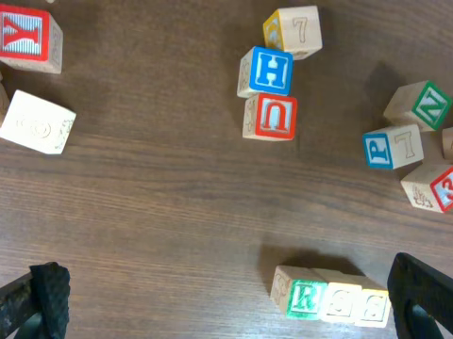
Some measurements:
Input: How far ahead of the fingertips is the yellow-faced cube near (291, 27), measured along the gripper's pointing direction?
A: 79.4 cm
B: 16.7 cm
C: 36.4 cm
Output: B
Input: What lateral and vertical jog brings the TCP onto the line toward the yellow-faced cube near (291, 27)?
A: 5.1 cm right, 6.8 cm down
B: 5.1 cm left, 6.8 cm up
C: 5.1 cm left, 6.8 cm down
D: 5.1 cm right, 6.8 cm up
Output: D
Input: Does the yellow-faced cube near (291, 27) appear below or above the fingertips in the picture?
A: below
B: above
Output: B
